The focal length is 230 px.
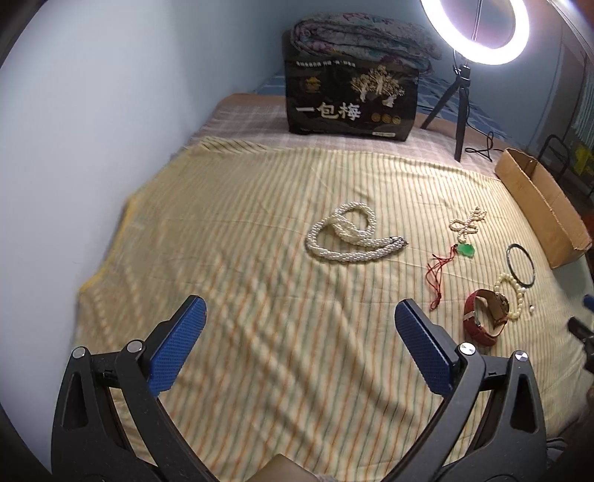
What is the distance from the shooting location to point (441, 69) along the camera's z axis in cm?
107.4

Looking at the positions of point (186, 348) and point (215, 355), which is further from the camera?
point (215, 355)

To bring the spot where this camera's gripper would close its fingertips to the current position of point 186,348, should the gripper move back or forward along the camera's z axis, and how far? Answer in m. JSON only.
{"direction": "back", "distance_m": 0.048}

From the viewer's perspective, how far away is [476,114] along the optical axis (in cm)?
65.2

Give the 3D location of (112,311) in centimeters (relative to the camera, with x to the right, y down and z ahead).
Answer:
(-20.9, 8.7, 18.4)

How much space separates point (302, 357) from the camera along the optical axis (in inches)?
6.78

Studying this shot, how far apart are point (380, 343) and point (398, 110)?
0.38 m

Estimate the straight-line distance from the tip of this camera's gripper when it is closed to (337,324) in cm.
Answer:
8.1

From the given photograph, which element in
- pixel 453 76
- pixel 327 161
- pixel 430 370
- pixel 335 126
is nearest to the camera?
pixel 430 370

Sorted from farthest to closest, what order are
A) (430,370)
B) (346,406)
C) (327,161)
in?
1. (327,161)
2. (346,406)
3. (430,370)

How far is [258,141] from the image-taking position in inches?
14.61

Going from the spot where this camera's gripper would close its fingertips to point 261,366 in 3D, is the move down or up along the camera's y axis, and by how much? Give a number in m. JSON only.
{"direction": "down", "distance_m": 0.075}

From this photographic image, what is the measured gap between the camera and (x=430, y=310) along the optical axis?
19.1 cm

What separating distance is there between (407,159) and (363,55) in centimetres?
88.6

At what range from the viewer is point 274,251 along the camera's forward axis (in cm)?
23.5

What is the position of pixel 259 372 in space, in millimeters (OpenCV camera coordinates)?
(-32, 114, 164)

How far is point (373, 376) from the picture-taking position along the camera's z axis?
0.16m

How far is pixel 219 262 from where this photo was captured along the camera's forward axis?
0.748ft

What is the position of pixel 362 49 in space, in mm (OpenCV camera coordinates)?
(305, -881, 790)

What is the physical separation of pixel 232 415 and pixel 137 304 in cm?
15.1

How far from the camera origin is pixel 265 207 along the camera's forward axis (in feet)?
0.89

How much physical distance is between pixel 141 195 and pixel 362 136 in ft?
1.27

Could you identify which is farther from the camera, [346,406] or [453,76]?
[453,76]

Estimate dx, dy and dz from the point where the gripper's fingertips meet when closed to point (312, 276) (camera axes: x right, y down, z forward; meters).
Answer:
(0.014, 0.005, 0.088)

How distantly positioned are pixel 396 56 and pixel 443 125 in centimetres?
67.0

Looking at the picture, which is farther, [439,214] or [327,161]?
[327,161]

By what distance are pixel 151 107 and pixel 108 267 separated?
25.7 centimetres
